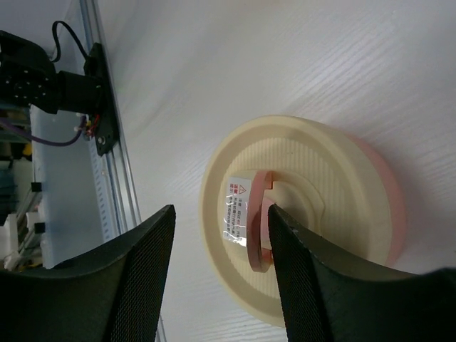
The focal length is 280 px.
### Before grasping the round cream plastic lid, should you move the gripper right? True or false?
true

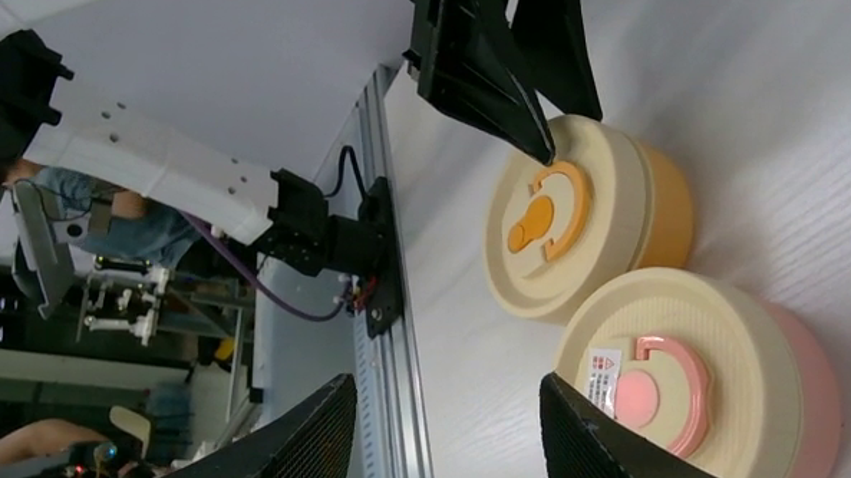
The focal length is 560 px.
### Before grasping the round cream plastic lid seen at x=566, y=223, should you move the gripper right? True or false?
true

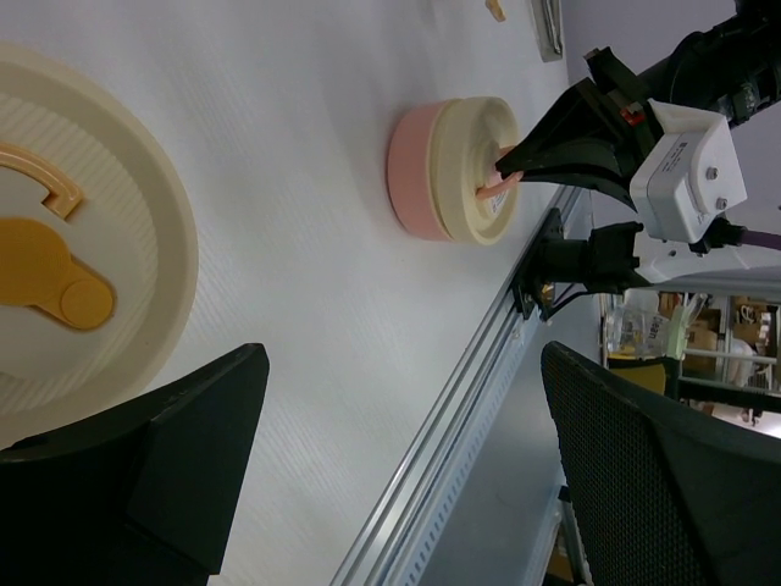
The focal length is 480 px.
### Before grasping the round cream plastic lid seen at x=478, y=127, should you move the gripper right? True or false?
true

